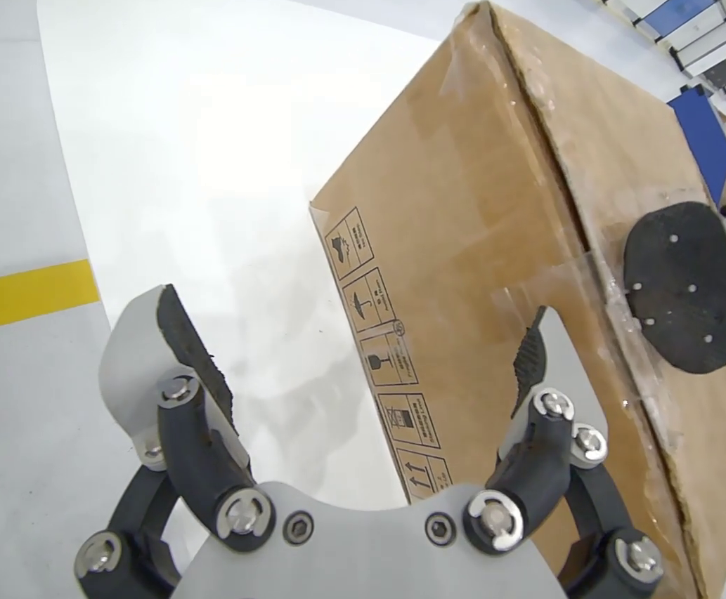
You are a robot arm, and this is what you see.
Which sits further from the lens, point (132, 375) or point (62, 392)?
point (62, 392)
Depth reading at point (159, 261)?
about 18.6cm
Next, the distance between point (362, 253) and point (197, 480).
about 15.5cm
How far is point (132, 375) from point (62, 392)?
about 82.0cm
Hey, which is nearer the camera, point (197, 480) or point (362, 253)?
point (197, 480)
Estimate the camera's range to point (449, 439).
about 18.4cm
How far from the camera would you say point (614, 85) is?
about 18.5cm
